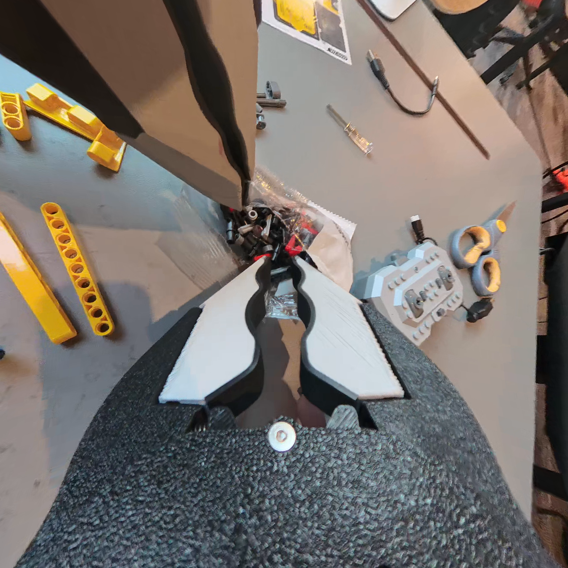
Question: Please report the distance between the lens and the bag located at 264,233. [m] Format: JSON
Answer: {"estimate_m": 0.148}

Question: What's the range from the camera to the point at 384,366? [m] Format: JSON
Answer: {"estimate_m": 0.072}

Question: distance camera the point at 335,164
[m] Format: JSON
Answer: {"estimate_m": 0.223}

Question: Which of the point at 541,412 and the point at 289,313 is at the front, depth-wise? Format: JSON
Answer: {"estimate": "point at 289,313"}

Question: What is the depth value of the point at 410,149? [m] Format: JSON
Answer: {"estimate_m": 0.282}

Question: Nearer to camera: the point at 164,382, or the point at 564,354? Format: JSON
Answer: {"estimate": "point at 164,382"}

